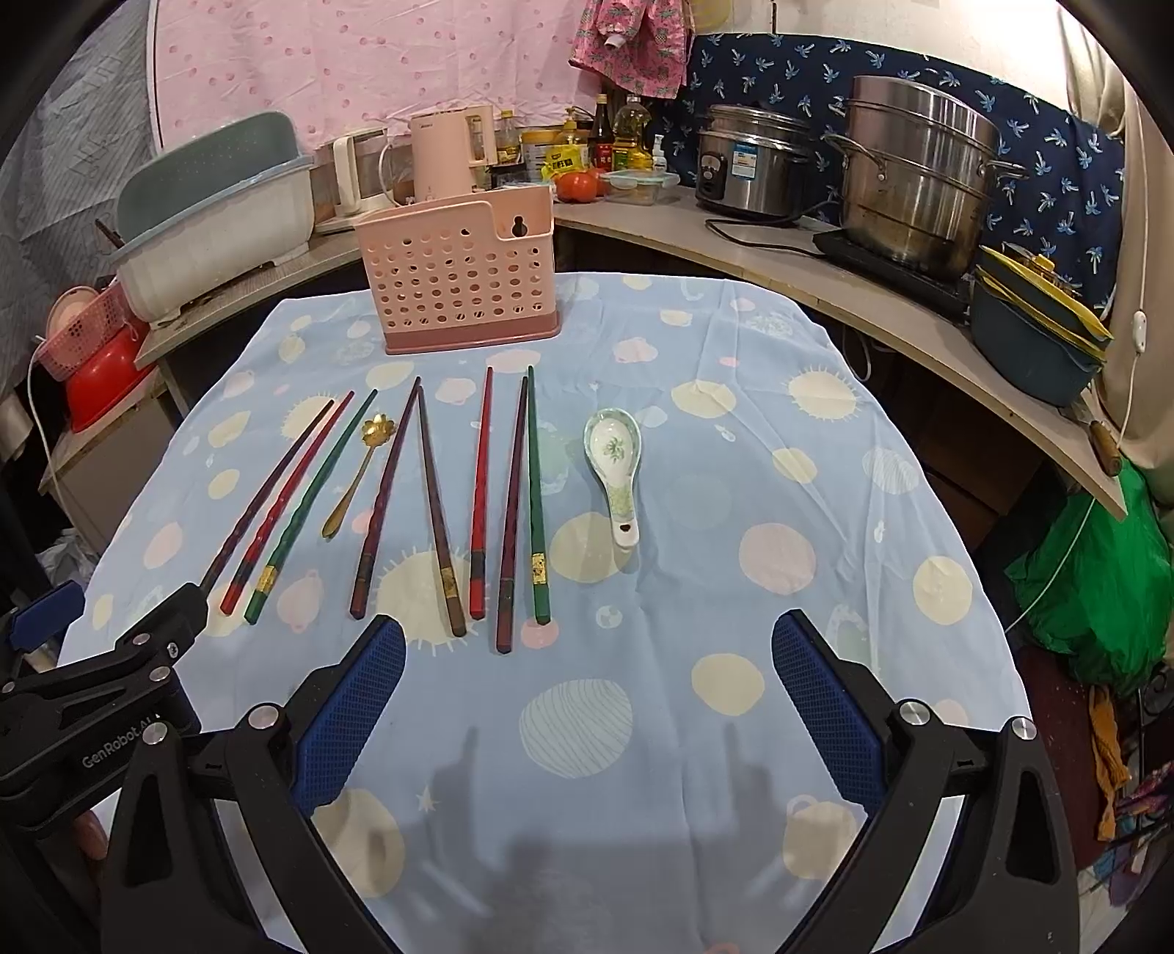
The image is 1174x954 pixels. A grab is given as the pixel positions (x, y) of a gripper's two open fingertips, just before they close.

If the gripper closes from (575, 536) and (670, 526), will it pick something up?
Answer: Yes

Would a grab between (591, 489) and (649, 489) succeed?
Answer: No

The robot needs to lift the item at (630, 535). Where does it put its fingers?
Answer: [[591, 517], [653, 516]]

